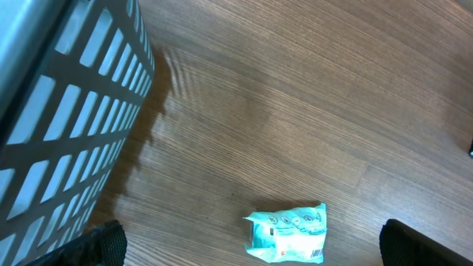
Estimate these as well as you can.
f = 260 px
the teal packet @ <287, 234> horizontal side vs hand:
right
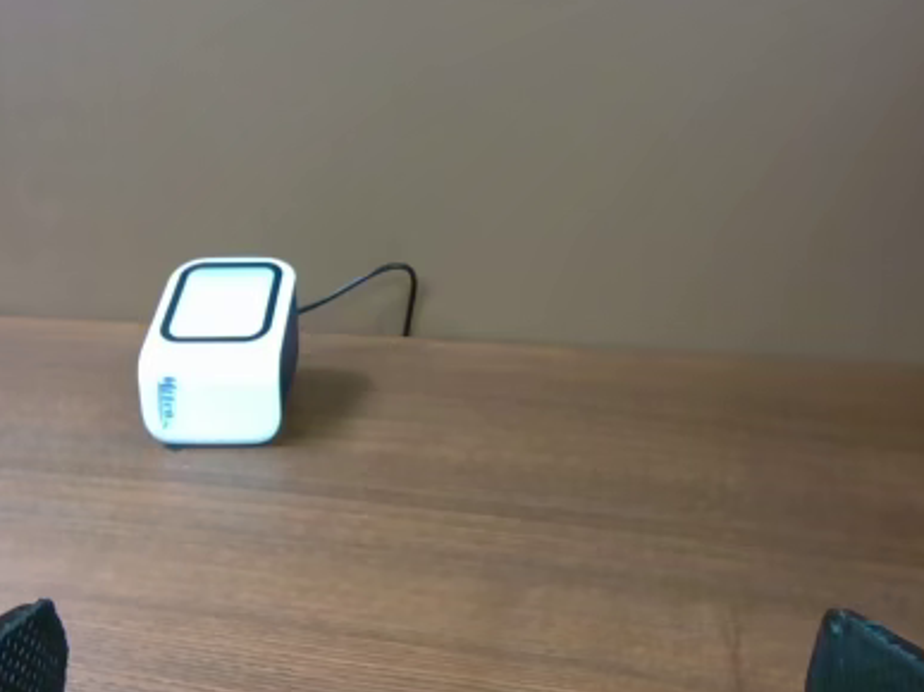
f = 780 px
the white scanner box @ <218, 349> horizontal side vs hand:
left
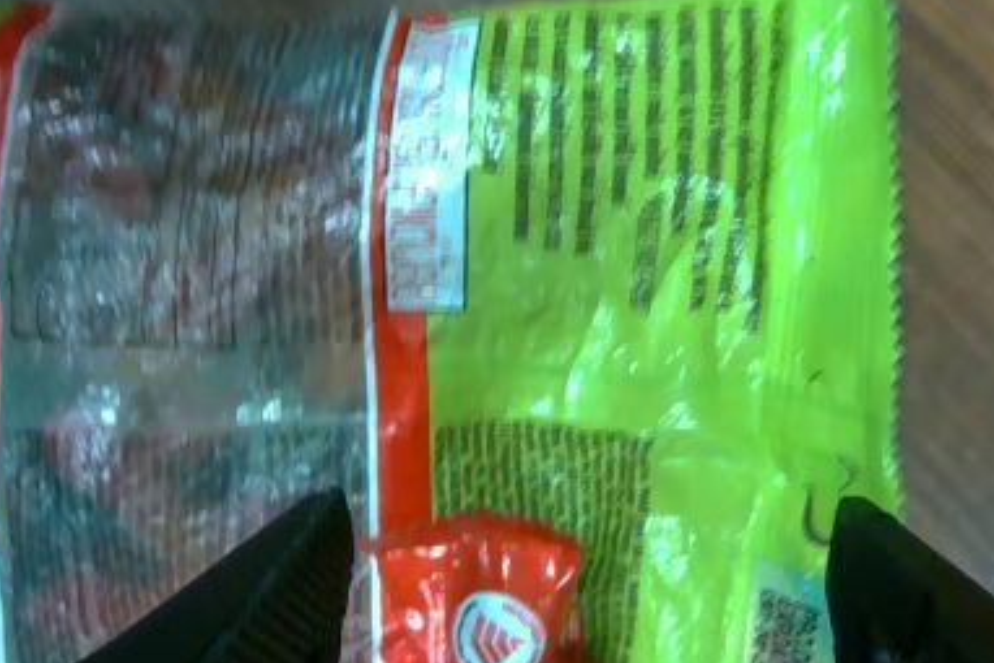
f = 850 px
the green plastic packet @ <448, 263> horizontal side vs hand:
left
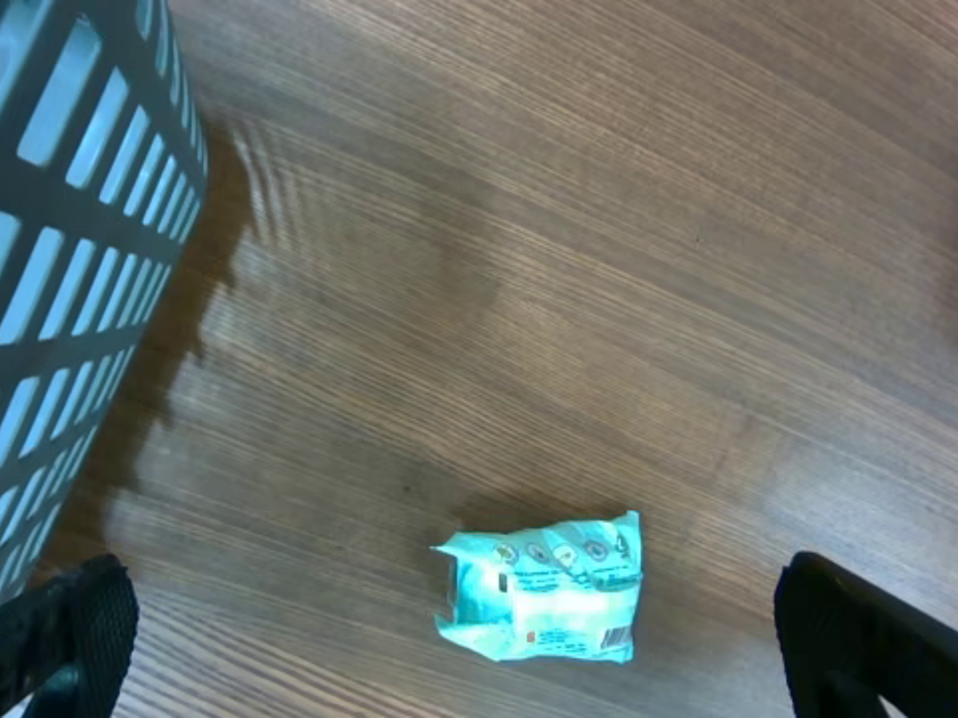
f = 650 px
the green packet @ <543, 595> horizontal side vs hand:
right
